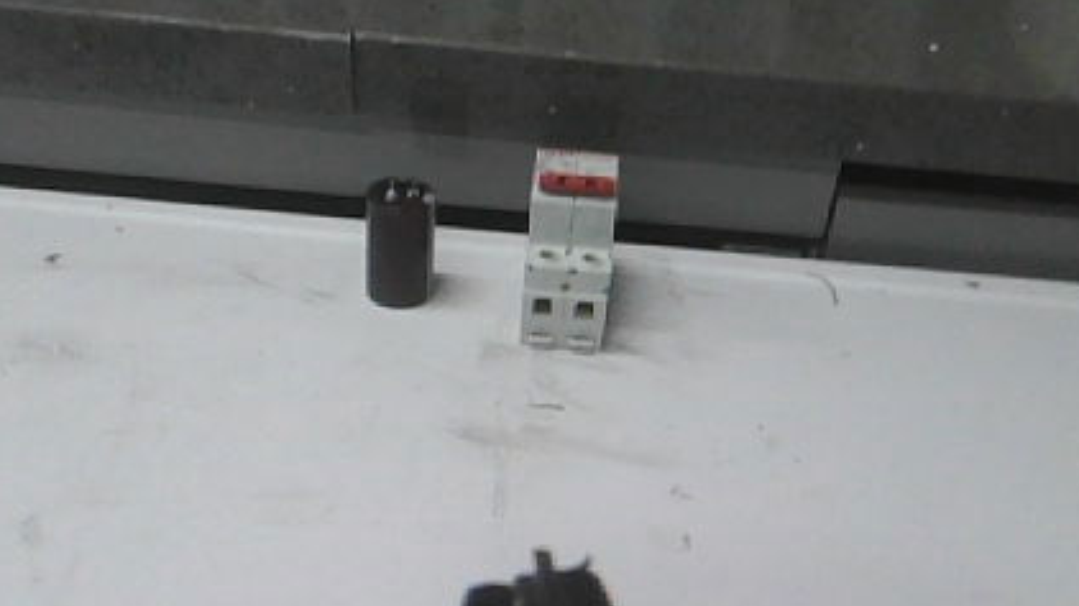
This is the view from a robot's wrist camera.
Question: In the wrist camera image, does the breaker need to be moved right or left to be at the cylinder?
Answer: left

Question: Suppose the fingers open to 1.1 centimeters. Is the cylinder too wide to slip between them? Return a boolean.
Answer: true

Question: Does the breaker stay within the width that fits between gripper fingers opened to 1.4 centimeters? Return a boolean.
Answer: false

